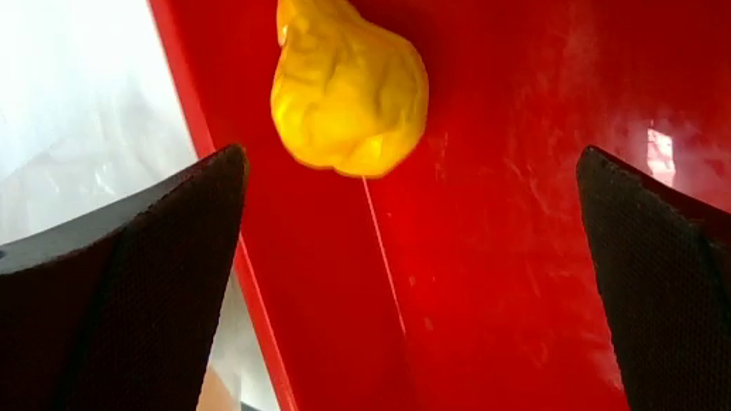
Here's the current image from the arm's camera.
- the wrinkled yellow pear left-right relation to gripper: Left.
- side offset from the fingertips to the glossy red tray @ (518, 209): Right by 1.8 inches.
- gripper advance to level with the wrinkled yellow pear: 2.0 inches.
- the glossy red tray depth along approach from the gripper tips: 1.4 inches.
